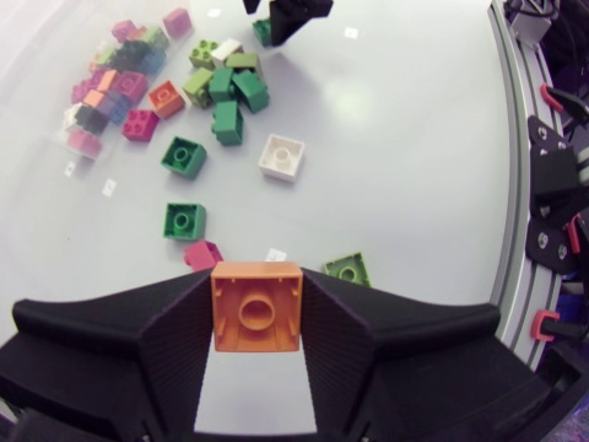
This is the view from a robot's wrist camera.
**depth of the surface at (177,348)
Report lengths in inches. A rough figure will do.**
In this image, the depth of the surface at (177,348) is roughly 2 inches.

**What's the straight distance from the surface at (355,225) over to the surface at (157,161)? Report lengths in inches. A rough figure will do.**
The surface at (355,225) and the surface at (157,161) are 8 inches apart.

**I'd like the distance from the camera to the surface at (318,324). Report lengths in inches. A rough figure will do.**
Measured from the camera, the surface at (318,324) is 3 inches away.

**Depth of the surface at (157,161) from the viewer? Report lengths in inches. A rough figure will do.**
The surface at (157,161) sits 10 inches from the camera.

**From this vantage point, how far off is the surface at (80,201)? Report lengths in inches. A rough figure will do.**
Looking through the camera, the surface at (80,201) is about 10 inches away.

